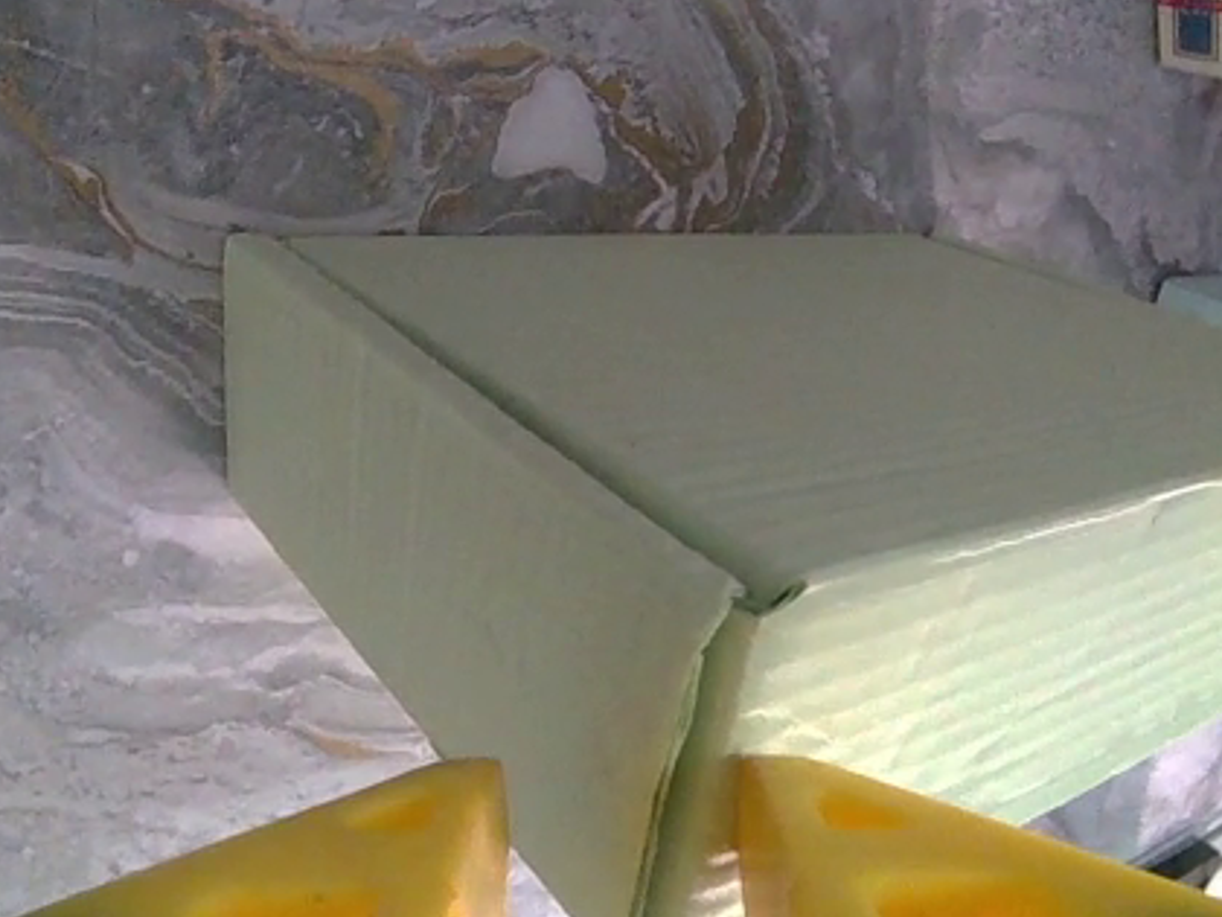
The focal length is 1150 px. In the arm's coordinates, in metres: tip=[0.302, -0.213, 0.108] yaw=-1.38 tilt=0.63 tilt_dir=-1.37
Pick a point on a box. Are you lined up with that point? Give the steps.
Box: pixel (920, 516)
Where the gripper would land if lowered straight down: (551, 749)
Gap right in the image: about 0.031 m
Gap up in the image: about 0.018 m
Image right, in the arm's axes = (cos(yaw), sin(yaw)) = (cos(-1.38), sin(-1.38)) = (0.190, -0.982)
Image up, in the arm's axes = (-sin(yaw), cos(yaw)) = (0.982, 0.190)
Move = gap right * image right + gap up * image up = 0.031 * (0.190, -0.982) + 0.018 * (0.982, 0.190) = (0.024, -0.027) m
Target = tip + move = (0.302, -0.213) + (0.024, -0.027) = (0.326, -0.240) m
Distance to move = sqrt(0.024^2 + (-0.027)^2) = 0.036 m
Lined up (within 0.02 m)? 0.036 >= 0.02, so no
